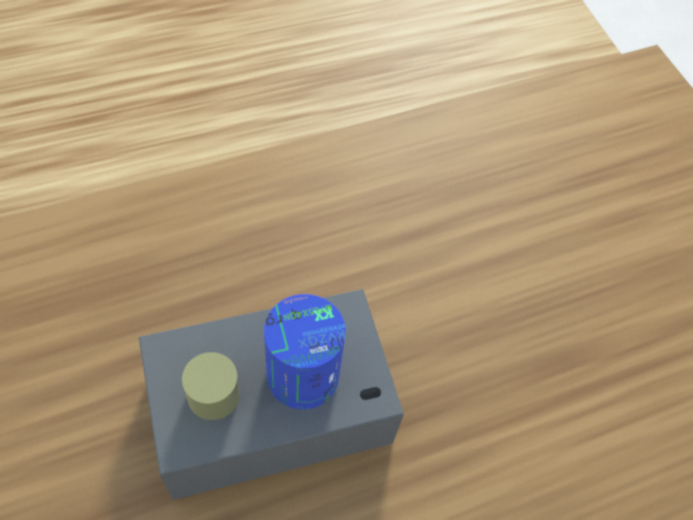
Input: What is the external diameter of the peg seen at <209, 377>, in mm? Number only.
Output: 18
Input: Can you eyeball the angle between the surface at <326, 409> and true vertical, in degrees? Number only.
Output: 89
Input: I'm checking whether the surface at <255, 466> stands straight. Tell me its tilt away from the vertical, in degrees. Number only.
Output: 0
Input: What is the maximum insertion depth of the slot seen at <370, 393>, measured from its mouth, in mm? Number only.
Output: 5
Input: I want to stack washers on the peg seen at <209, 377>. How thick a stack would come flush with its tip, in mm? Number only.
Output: 16
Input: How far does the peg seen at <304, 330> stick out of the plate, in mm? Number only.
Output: 36
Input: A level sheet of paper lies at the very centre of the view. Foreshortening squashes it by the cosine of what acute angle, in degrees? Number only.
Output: 31
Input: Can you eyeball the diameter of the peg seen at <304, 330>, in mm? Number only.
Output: 25
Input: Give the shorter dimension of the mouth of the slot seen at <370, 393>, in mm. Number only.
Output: 4
